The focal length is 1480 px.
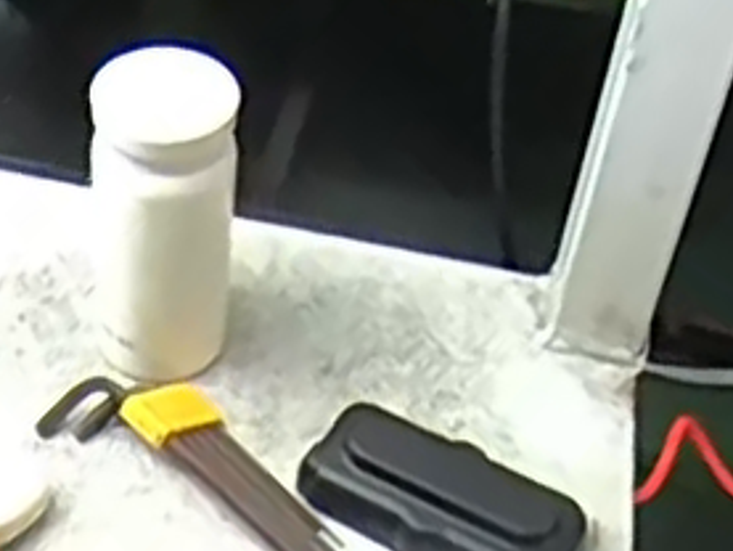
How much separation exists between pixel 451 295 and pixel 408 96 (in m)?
0.646

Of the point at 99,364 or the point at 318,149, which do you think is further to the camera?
the point at 318,149

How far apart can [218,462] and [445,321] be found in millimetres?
135

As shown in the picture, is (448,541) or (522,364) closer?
(448,541)

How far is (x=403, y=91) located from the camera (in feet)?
4.283

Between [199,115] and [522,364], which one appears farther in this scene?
[522,364]

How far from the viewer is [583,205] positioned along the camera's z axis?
634mm

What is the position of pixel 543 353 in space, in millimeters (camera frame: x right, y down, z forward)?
(76, 34, 665)

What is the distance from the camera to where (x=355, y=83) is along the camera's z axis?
4.641 ft

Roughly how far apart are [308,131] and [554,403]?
0.894m

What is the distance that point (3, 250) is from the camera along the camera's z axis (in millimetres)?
662

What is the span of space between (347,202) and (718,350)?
39.7cm

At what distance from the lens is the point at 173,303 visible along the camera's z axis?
0.606m

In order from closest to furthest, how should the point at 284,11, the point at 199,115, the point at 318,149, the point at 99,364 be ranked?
the point at 199,115, the point at 99,364, the point at 284,11, the point at 318,149

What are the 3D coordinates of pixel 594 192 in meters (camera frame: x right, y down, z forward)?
(0.092, -0.035, 0.620)

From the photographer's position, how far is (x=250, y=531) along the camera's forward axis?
22.44 inches

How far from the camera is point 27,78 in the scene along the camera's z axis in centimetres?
189.3

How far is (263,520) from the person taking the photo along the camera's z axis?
22.48 inches

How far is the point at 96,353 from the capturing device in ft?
2.065

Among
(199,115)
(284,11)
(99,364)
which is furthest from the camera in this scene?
(284,11)

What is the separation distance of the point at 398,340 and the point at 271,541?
5.05 inches

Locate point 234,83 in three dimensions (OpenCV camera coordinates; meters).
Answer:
(-0.049, -0.072, 0.550)

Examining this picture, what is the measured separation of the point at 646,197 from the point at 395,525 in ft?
0.547
